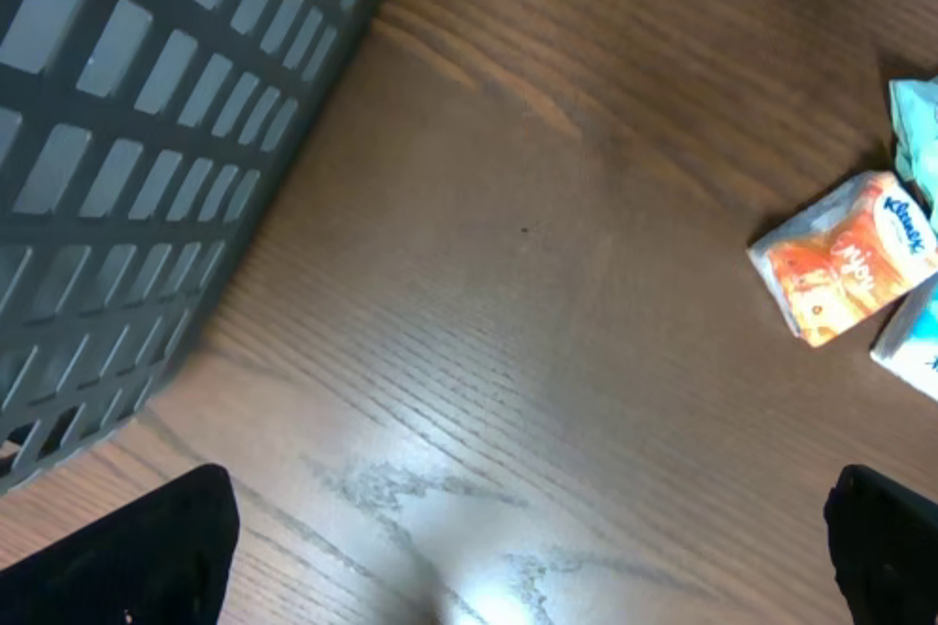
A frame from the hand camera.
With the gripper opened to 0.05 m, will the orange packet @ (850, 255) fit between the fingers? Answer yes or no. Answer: no
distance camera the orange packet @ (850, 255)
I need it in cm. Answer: 27.1 cm
